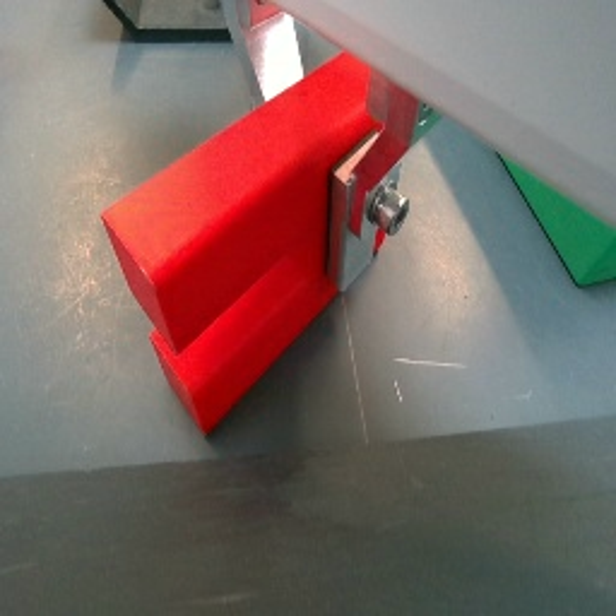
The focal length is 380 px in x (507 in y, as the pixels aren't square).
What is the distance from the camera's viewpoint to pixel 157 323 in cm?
10.8

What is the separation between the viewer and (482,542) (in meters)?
0.08

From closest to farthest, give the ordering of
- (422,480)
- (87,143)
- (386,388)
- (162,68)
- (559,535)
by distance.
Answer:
(559,535)
(422,480)
(386,388)
(87,143)
(162,68)

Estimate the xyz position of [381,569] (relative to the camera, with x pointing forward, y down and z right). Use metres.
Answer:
(0.077, 0.040, 0.017)

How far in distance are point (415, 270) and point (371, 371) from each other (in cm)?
4.6

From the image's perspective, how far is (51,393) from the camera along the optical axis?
5.27 inches

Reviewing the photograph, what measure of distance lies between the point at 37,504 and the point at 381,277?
0.14 meters

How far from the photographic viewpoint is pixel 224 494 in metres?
0.10

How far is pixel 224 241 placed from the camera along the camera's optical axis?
10.3 centimetres

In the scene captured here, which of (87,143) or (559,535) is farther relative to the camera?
(87,143)

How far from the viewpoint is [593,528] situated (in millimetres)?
86

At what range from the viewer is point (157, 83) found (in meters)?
0.22

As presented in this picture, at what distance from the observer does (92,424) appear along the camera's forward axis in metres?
0.13

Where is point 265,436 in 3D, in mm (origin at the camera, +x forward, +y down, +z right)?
(132, 34, -12)

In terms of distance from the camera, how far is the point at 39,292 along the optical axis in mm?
152

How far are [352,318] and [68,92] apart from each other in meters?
0.19

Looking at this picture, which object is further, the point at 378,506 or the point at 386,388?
the point at 386,388

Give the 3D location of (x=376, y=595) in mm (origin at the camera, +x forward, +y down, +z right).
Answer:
(71, 41, 14)

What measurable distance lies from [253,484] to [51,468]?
2.81 inches

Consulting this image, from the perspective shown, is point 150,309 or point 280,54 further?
point 280,54

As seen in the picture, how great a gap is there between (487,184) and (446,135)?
0.108 feet

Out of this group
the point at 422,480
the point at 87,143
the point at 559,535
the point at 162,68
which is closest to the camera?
the point at 559,535

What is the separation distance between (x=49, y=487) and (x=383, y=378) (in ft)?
0.37
